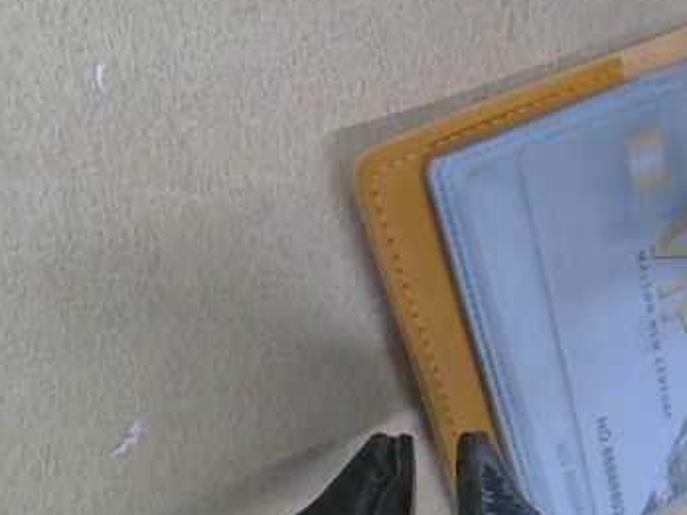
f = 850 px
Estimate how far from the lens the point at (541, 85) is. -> 156 millimeters
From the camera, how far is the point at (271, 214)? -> 147 millimeters
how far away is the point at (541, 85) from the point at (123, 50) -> 72 millimeters
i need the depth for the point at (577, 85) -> 157 millimeters
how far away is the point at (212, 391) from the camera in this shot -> 150 millimeters
